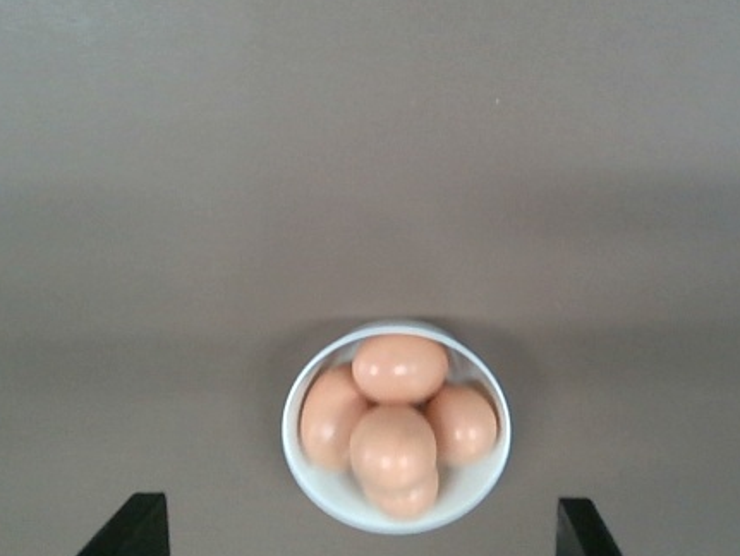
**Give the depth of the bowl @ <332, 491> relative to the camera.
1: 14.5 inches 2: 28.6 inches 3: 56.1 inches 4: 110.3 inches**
1

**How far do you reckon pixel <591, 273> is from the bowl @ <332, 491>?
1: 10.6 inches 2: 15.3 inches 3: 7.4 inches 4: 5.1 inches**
3

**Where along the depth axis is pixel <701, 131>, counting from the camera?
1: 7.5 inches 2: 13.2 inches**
2

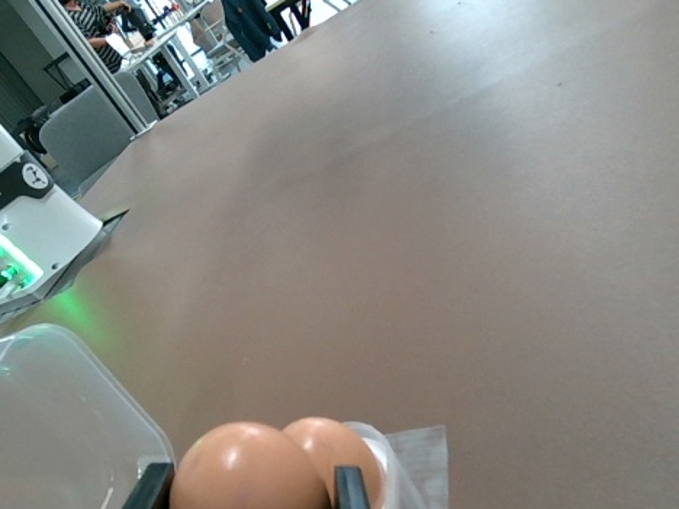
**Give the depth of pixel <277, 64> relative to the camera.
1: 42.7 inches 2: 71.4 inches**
1

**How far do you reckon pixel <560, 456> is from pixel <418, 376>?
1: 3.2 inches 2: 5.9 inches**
1

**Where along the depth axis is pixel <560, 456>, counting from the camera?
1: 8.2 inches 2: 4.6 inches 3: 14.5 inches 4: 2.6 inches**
1

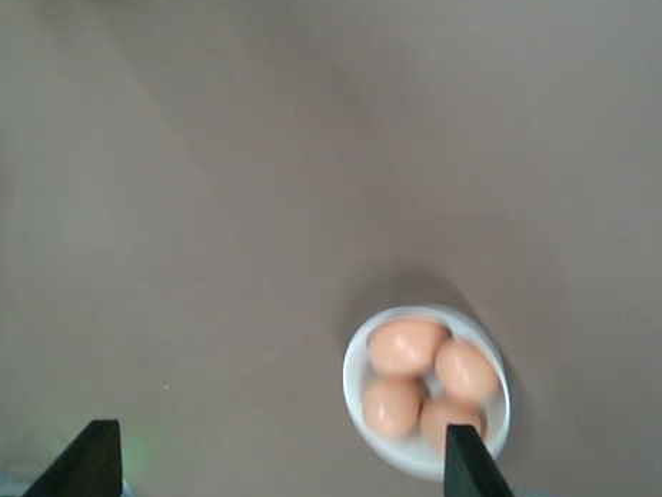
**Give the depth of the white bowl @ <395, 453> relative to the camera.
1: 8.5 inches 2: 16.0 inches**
2

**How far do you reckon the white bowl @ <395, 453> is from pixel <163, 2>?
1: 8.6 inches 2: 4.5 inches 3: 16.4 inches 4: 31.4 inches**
3

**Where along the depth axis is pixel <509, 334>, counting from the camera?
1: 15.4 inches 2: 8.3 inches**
1

